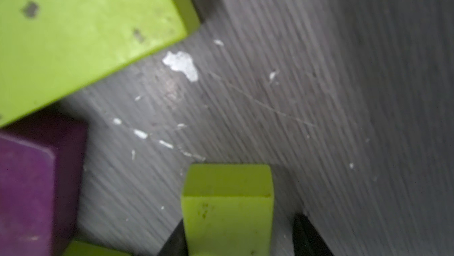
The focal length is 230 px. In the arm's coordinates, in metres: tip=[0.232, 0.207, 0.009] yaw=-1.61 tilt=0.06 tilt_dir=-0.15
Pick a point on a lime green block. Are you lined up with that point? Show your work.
Lime green block: at (227, 197)
Where the gripper would land: (249, 226)
Offset right in the picture ≈ -0.007 m
Offset up in the picture ≈ 0.030 m
Picture right, in the arm's axes = (cos(yaw), sin(yaw)) = (cos(-1.61), sin(-1.61)) = (-0.039, -0.999)
Picture up, in the arm's axes = (-sin(yaw), cos(yaw)) = (0.999, -0.039)
Move = offset right × picture right + offset up × picture up = -0.007 × (-0.039, -0.999) + 0.030 × (0.999, -0.039) = (0.030, 0.006) m
New position = tip + move = (0.232, 0.207) + (0.030, 0.006) = (0.262, 0.213) m
Length of the move = √(0.030² + 0.006²) = 0.031 m
Lined up (within 0.02 m)? 0.031 ≥ 0.02, so no
